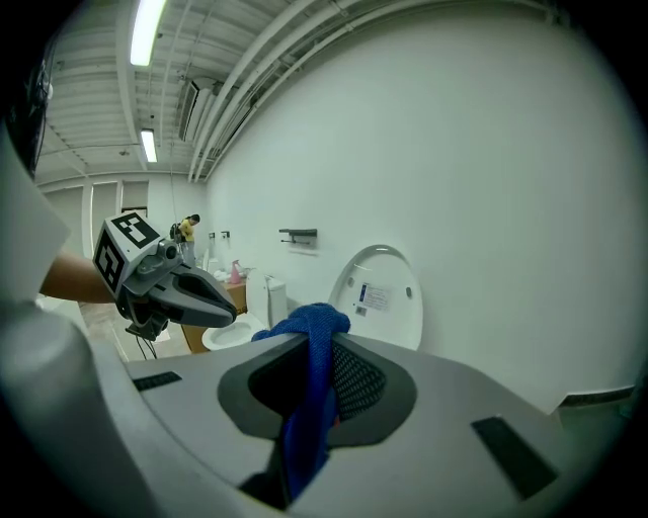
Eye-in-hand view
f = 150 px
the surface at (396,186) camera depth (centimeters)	63.7
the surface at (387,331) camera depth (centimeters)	62.1
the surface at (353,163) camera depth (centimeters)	75.6
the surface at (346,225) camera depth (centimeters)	83.9
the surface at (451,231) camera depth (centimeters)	51.3
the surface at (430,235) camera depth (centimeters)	56.8
